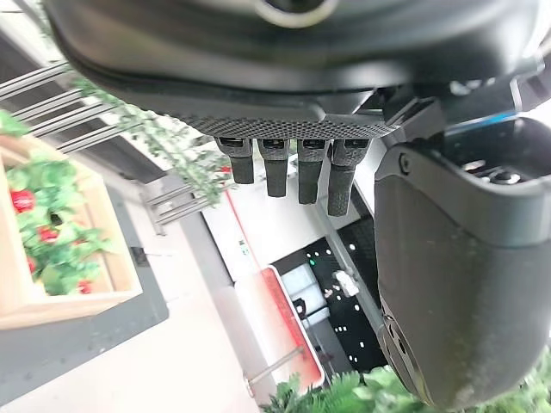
For this photo, is the spot at pixel (109, 214) or the spot at pixel (530, 133) closer to the camera?
The spot at pixel (530, 133)
What's the 3D distance the spot at pixel (457, 360) to the spot at pixel (466, 292)?
2.2 centimetres
Estimate the distance that separates the spot at pixel (530, 133) and the spot at pixel (36, 297).
58.8 centimetres
